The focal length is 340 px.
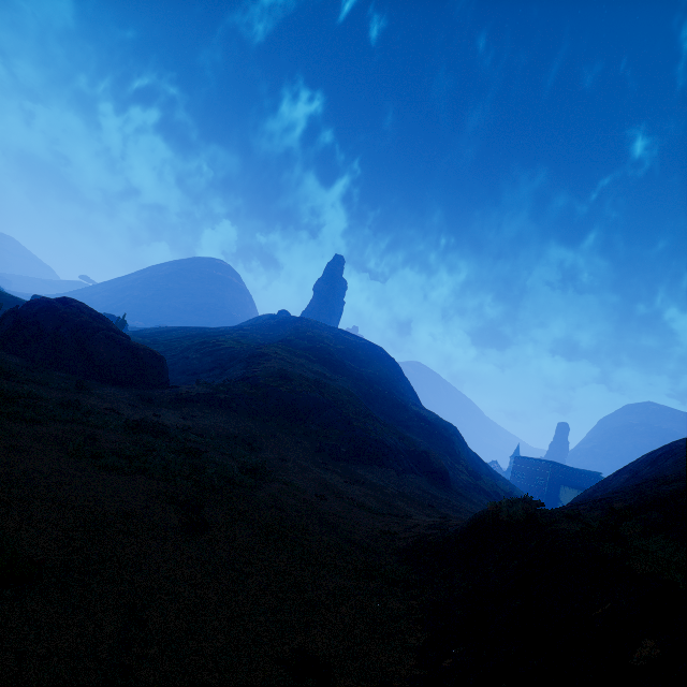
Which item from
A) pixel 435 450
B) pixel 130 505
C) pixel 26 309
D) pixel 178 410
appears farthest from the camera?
pixel 435 450

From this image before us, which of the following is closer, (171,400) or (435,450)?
(171,400)

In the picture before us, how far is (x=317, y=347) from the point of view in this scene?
63.7m

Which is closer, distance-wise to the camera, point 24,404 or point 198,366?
point 24,404

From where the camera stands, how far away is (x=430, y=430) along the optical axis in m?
56.8

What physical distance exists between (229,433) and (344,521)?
10.9 meters

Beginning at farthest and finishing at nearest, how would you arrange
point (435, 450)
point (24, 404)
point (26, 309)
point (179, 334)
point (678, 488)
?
point (179, 334), point (435, 450), point (26, 309), point (24, 404), point (678, 488)

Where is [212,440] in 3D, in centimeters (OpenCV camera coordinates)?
(-614, 453, 1603)

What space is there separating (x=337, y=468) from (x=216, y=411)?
374 inches

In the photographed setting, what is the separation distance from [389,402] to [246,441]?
4228 centimetres

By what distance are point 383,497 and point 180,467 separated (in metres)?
11.8

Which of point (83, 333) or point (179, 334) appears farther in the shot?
point (179, 334)

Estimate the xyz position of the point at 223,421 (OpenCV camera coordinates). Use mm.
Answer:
(-7922, 5151, 22734)

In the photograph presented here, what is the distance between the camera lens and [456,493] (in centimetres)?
3534

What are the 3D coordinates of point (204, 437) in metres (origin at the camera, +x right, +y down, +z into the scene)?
(-6.61, 4.46, 16.33)

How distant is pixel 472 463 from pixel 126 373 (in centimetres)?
5959

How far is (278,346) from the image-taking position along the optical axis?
56719mm

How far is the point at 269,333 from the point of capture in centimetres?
7488

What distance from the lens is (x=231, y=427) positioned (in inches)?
856

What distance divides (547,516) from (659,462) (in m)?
23.7

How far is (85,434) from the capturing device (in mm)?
10320

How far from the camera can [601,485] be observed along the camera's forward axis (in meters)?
26.3

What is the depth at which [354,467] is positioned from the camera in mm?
26672
